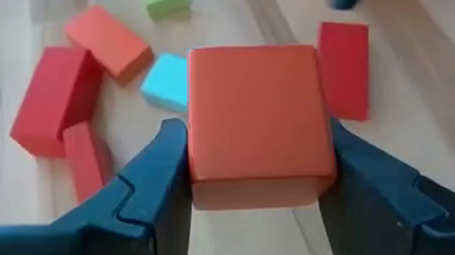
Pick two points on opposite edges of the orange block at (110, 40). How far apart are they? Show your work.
Physical size ≈ 3.0 cm
Endpoints: (95, 58), (125, 25)
Size in the image = sqrt((125 - 95)^2 + (58 - 25)^2) = 45 px
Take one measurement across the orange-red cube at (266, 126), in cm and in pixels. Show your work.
Physical size ≈ 2.9 cm
Endpoints: (188, 129), (330, 125)
Size in the image = sqrt((330 - 188)^2 + (129 - 125)^2) = 142 px
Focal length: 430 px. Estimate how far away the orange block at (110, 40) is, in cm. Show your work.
Distance from the camera = focal length * physical size / size in the image = 430 * 3.0 / 45 = 28.7 cm
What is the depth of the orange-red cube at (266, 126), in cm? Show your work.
Distance from the camera = focal length * physical size / size in the image = 430 * 2.9 / 142 = 8.8 cm
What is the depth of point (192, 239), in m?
0.22
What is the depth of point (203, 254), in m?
0.21
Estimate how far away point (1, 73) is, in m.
0.29
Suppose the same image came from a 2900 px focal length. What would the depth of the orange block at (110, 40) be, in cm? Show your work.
Distance from the camera = focal length * physical size / size in the image = 2900 * 3.0 / 45 = 193.3 cm
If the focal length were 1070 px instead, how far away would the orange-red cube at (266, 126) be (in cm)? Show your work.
Distance from the camera = focal length * physical size / size in the image = 1070 * 2.9 / 142 = 21.9 cm
